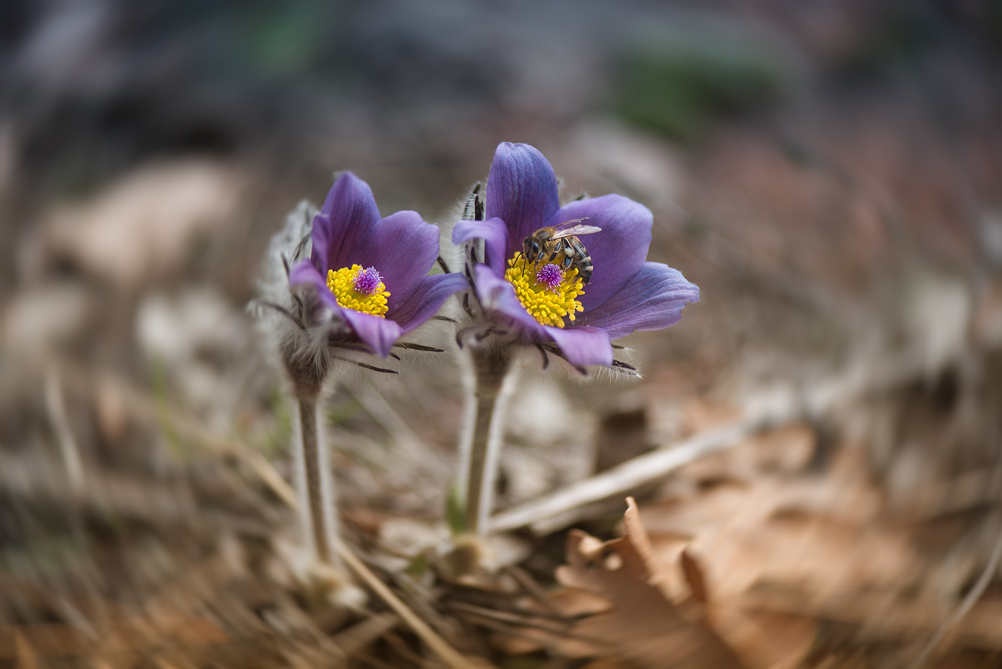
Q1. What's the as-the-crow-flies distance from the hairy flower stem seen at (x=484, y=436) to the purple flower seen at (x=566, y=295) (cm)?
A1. Roughly 3.2cm

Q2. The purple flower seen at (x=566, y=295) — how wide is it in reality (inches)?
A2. Roughly 1.5in

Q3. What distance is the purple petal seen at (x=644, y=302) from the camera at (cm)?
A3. Roughly 17.2cm

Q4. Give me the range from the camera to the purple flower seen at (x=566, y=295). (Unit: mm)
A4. Roughly 174mm

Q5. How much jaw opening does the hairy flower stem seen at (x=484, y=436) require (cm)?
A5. Roughly 0.6cm

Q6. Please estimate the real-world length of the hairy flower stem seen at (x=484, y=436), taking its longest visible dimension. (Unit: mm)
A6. Roughly 35mm

